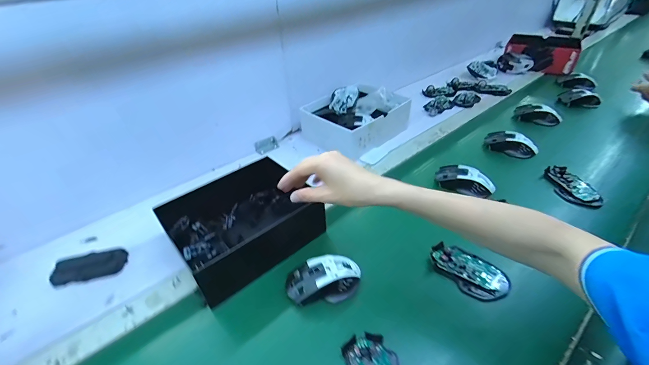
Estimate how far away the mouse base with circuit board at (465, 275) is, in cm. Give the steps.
Opposite edges: (429, 254), (508, 293)
True span ≈ 13.6 cm
Apparent span = √((508 - 429)² + (293 - 254)²) = 88 px
Focal length ≈ 300 px
Distance from the camera = focal length · true span / apparent span = 300 · 13.6 / 88 = 46.4 cm
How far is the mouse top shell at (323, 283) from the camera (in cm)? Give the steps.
Opposite edges: (285, 282), (361, 276)
True span ≈ 11.6 cm
Apparent span = √((361 - 285)² + (282 - 276)²) = 76 px
Distance from the camera = focal length · true span / apparent span = 300 · 11.6 / 76 = 45.8 cm
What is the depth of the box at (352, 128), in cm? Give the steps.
Opposite edges: (313, 144), (407, 97)
True span ≈ 27.9 cm
Apparent span = √((407 - 313)² + (144 - 97)²) = 105 px
Distance from the camera = focal length · true span / apparent span = 300 · 27.9 / 105 = 79.7 cm
